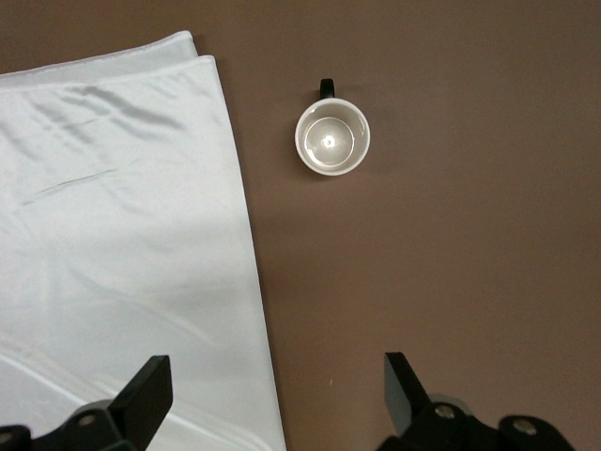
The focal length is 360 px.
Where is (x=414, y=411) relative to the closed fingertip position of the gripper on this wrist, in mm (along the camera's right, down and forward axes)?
(46, -3, -52)

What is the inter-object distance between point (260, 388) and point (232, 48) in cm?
53.2

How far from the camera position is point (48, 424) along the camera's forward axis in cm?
61.9

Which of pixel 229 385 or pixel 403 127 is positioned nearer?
pixel 403 127

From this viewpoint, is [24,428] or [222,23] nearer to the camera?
[24,428]

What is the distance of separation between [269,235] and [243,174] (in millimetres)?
100

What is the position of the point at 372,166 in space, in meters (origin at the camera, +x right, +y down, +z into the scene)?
(0.104, -0.090, 0.543)

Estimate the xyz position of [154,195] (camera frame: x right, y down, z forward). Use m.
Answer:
(-0.227, -0.048, 0.556)

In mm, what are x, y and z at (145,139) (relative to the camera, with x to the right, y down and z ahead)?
(-237, -131, 543)

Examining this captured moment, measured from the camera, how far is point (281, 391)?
601 mm

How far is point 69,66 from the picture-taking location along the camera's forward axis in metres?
0.530

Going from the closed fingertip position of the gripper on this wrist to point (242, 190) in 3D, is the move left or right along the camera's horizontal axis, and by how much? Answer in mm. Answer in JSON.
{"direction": "left", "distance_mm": 80}

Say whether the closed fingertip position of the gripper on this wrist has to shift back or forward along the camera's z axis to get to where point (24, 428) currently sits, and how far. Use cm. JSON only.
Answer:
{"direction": "back", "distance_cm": 6.5}

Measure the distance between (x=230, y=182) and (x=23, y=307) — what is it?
1.315ft

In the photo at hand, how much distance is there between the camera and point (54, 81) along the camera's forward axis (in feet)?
1.751

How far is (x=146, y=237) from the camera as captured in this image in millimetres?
566

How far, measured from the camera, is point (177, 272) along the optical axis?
0.573m

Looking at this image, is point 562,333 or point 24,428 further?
point 562,333

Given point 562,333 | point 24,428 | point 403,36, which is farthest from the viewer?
point 562,333

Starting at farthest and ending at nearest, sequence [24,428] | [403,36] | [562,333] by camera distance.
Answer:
[562,333] → [403,36] → [24,428]

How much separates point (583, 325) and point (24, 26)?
96.0 cm

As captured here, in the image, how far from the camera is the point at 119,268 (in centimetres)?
57.4

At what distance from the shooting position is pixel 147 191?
1.822ft

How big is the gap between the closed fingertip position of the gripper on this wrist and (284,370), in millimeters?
467

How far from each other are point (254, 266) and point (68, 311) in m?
0.317

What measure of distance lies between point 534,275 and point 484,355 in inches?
5.90

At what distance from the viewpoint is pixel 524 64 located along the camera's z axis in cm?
51.4
